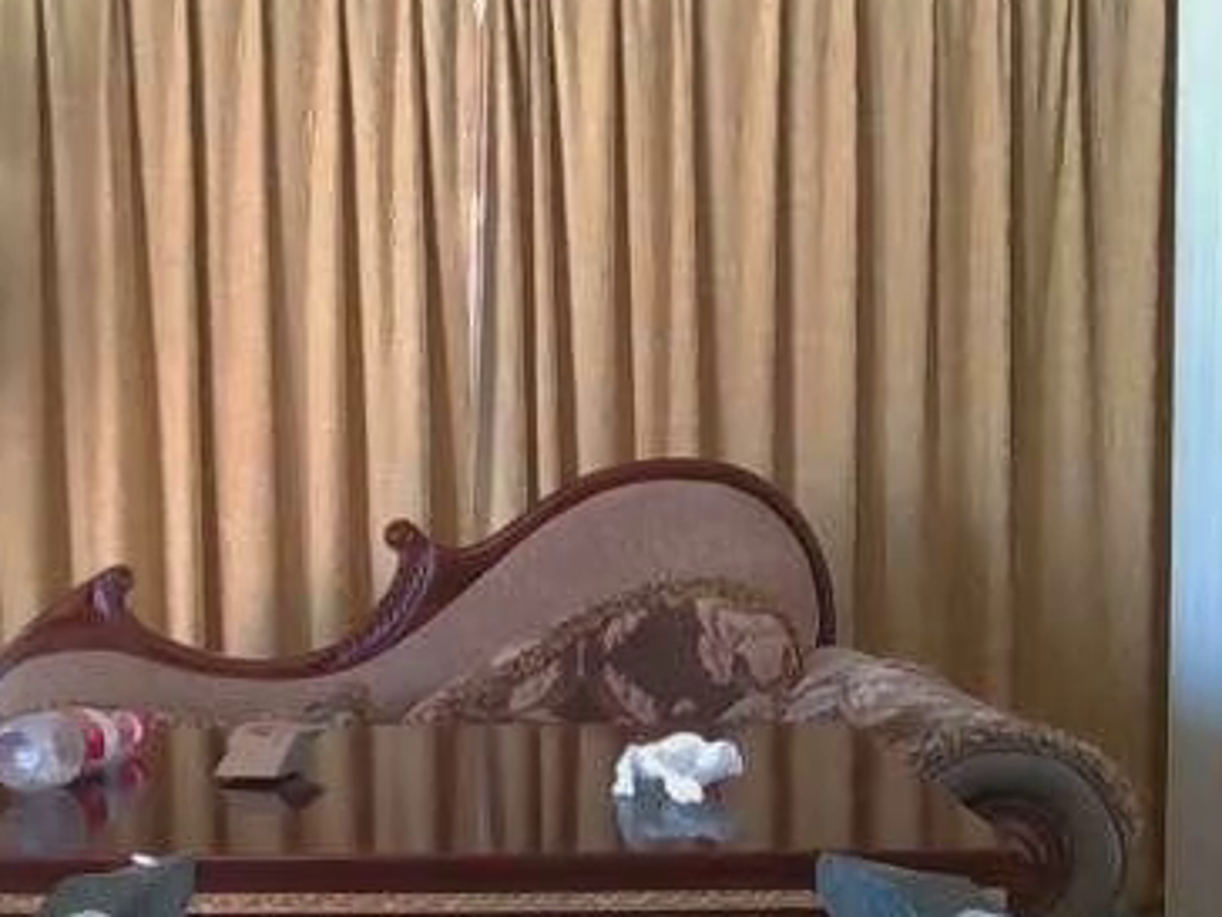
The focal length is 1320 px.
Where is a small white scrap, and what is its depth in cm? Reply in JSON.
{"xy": [679, 760], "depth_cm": 106.8}
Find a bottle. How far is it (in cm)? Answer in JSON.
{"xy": [68, 744], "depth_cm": 109.0}
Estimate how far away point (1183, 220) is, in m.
2.57
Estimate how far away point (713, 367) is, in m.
3.08
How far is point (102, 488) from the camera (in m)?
3.07
